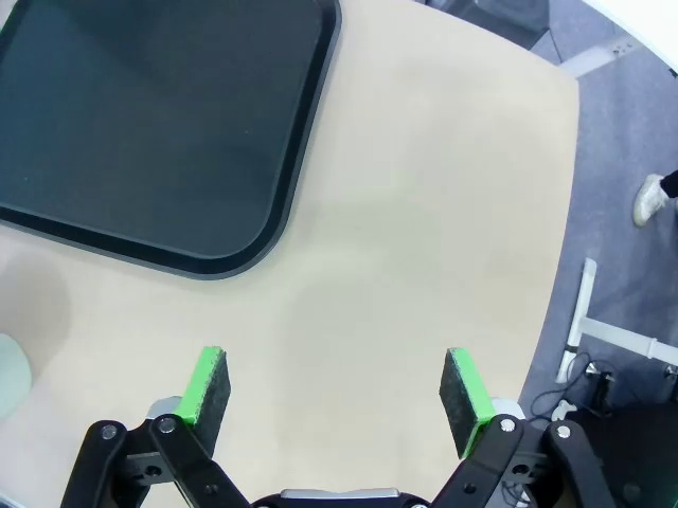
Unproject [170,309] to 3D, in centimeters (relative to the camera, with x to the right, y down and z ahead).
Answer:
(-13.3, 3.7, 27.8)

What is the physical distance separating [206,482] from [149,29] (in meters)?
0.34

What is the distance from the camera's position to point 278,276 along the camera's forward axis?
0.941 ft

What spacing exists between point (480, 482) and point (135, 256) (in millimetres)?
269

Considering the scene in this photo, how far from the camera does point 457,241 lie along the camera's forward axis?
302 mm

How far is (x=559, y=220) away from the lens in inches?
12.46

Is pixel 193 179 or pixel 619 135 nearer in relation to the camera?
pixel 193 179

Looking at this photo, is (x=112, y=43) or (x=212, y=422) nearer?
(x=212, y=422)

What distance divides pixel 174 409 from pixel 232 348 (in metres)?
0.19

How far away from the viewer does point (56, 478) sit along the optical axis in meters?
0.27

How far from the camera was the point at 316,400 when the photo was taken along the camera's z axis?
0.30 metres

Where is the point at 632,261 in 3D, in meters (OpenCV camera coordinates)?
(1.228, -0.004, 1.273)

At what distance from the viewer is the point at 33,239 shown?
0.26 m

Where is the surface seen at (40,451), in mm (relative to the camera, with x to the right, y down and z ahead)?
(-307, 194, 269)

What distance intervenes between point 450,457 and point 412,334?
0.433ft

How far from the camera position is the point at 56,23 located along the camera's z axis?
9.44 inches

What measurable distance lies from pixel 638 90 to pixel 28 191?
2040 mm

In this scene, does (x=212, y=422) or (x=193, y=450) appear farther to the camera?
(x=212, y=422)

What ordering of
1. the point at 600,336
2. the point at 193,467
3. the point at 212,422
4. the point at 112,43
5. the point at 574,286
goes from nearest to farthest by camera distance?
the point at 193,467, the point at 212,422, the point at 112,43, the point at 600,336, the point at 574,286

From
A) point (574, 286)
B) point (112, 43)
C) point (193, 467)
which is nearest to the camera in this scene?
point (193, 467)

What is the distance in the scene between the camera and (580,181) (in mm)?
1214

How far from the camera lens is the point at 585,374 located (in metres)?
1.33

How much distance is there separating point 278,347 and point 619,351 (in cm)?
170.4
